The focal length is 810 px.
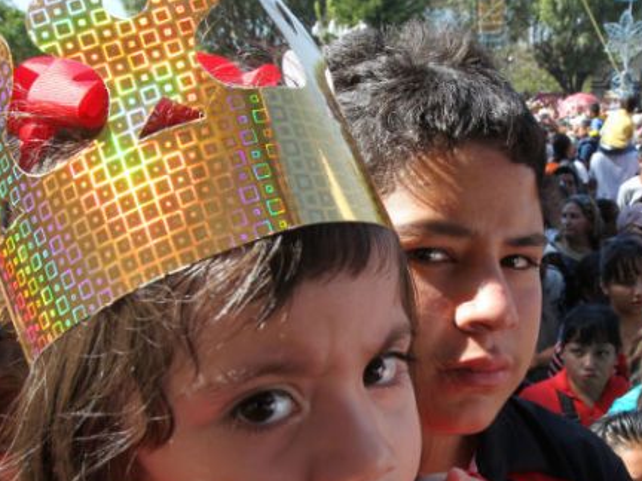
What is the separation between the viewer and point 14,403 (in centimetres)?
122

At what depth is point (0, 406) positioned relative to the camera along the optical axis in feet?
4.56

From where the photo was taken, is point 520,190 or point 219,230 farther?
point 520,190

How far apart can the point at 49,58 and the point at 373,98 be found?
49cm

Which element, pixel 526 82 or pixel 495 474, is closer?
pixel 495 474

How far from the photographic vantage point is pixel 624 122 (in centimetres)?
786

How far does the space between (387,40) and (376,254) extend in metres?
0.60

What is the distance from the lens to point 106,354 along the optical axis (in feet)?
3.00

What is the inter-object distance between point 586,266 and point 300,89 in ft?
12.1

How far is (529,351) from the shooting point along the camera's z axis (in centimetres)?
122

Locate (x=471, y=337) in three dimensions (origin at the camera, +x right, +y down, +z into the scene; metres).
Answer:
(0.21, 0.14, 1.14)

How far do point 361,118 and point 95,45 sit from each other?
0.43 m

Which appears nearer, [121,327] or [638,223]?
[121,327]

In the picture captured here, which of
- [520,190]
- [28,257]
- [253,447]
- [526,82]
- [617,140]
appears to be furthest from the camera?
[526,82]

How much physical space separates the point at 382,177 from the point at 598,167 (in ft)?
24.0

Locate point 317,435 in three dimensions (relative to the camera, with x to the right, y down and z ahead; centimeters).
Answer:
(0, 20, 83)

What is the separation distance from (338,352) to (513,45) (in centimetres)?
4954

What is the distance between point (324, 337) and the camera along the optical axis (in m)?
0.85

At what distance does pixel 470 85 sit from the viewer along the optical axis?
1.24 metres

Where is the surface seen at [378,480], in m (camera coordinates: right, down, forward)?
(0.06, 0.25, 0.85)

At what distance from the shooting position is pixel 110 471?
0.94 m

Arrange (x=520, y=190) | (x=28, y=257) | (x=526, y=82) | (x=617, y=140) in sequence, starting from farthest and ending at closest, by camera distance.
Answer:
(x=526, y=82)
(x=617, y=140)
(x=520, y=190)
(x=28, y=257)

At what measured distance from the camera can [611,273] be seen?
386cm
